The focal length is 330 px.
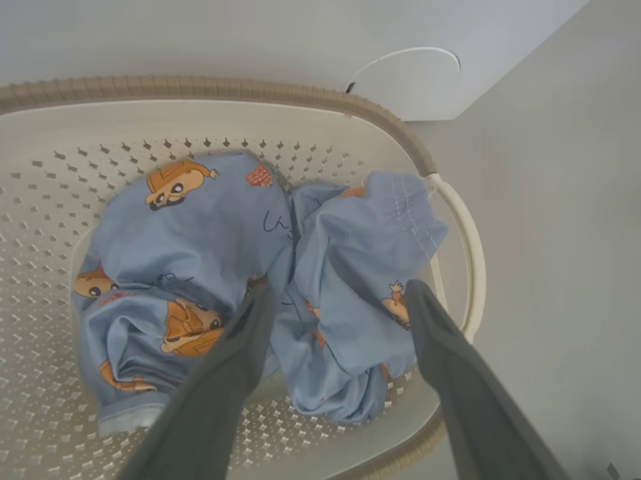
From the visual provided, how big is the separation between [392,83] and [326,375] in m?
0.244

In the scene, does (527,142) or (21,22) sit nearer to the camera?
(21,22)

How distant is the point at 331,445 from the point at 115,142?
227 mm

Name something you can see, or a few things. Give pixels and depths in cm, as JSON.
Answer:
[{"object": "clothes", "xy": [217, 227], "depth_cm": 23.0}]

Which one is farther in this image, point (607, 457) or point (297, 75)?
point (607, 457)

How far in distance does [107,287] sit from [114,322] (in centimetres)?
4.0

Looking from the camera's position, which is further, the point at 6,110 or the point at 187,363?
the point at 187,363

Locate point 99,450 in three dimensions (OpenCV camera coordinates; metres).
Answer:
(-0.134, 0.128, 0.208)

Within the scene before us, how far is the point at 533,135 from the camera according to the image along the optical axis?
408 mm

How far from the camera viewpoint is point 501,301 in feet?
1.184

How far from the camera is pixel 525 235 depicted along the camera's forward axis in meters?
0.381

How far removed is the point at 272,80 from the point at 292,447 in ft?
0.832

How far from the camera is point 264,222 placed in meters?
0.253

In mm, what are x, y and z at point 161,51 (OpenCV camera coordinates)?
(-94, -112, 197)

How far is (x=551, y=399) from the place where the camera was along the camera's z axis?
0.357 meters

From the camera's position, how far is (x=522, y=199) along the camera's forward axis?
38.8cm

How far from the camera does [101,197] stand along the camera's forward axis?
0.249m

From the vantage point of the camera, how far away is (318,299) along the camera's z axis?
0.554 ft
